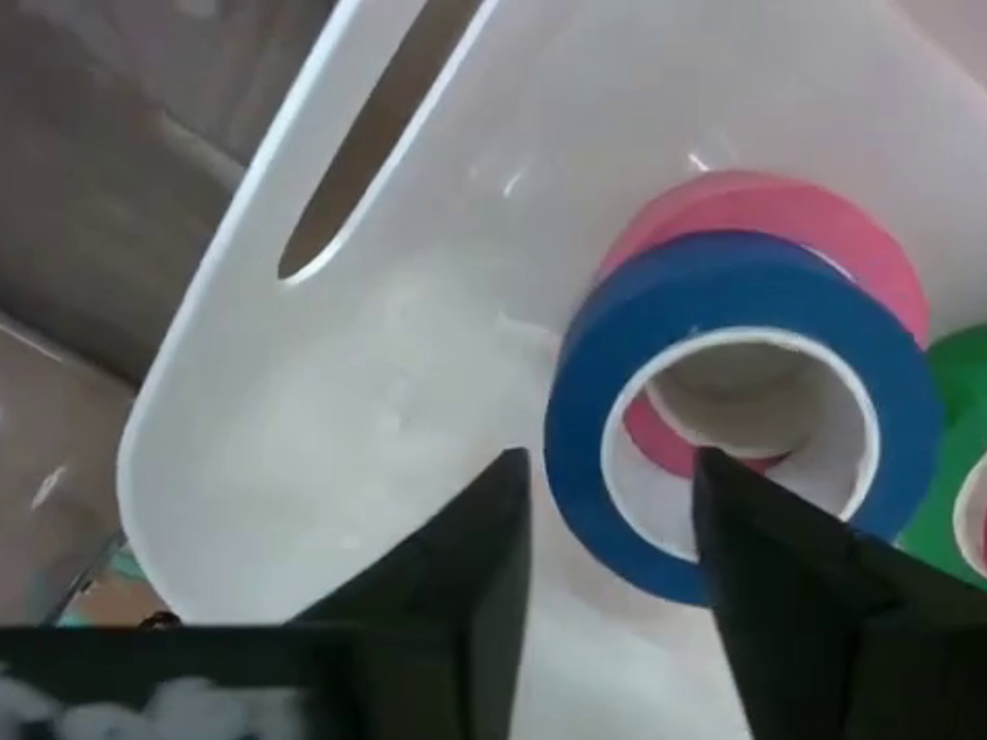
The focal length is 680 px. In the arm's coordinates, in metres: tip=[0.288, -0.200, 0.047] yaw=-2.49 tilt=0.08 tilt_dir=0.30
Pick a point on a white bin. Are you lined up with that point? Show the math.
White bin: at (316, 395)
Spot straight below the gripper: (626, 490)
Offset right in the picture ≈ -0.070 m
Offset up in the picture ≈ -0.002 m
Picture right, in the arm's axes = (cos(yaw), sin(yaw)) = (cos(-2.49), sin(-2.49)) = (-0.795, -0.606)
Picture up, in the arm's axes = (-sin(yaw), cos(yaw)) = (0.606, -0.795)
Move = offset right · picture right + offset up · picture up = -0.070 · (-0.795, -0.606) + (-0.002) · (0.606, -0.795) = (0.054, 0.044) m
New position = tip + move = (0.288, -0.200) + (0.054, 0.044) = (0.342, -0.156) m
Length of the move = √(0.054² + 0.044²) = 0.070 m
Lined up (within 0.02 m)? 0.070 ≥ 0.02, so no
